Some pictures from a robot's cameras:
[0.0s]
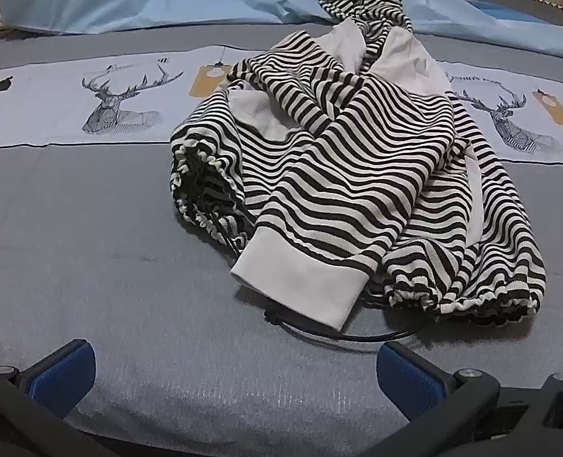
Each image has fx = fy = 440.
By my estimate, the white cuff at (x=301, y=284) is 28.7 cm from the camera.
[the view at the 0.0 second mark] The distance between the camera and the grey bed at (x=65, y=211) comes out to 45.8 cm.
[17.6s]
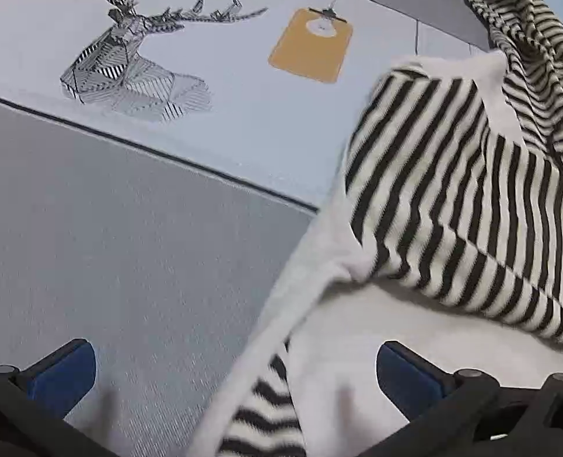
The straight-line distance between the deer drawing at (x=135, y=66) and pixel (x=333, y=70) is 17.3 cm.
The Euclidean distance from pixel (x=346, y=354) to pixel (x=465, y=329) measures 8.0 cm.
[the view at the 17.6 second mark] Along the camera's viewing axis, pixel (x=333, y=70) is 37.2 cm out.
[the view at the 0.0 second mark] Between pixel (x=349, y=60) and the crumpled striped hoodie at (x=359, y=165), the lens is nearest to the crumpled striped hoodie at (x=359, y=165).
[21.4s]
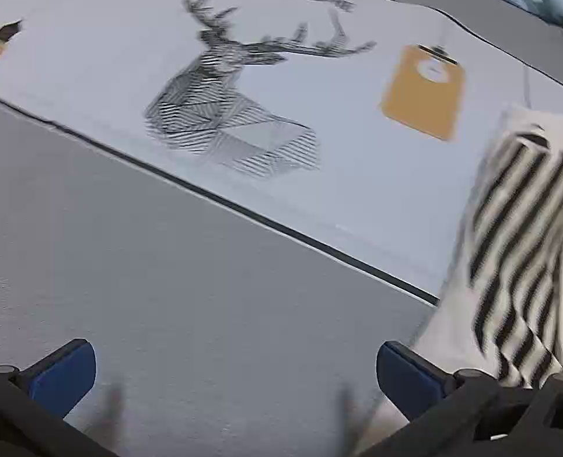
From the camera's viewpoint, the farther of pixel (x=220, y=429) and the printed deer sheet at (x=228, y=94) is the printed deer sheet at (x=228, y=94).
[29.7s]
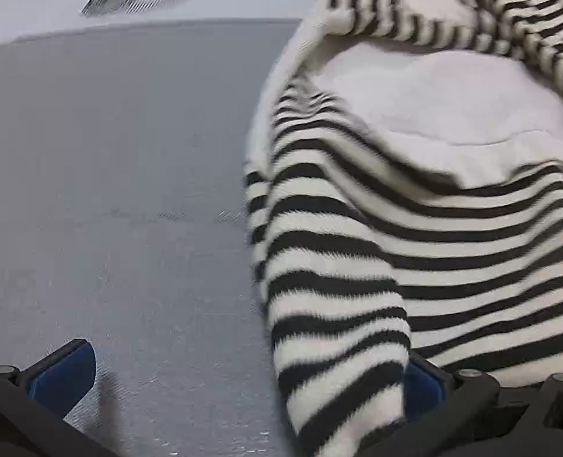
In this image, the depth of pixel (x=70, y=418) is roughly 16.3 cm.
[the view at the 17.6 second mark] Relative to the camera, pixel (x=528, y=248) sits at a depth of 28.0 cm.
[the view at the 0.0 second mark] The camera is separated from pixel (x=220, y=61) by 74.8 cm.
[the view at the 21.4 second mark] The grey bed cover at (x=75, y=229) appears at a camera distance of 24.1 cm.
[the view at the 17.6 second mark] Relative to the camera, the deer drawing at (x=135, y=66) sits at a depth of 32.9 cm.
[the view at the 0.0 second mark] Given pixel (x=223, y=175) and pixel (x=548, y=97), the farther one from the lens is pixel (x=548, y=97).
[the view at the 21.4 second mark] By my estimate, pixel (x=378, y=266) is 25.2 cm from the camera.
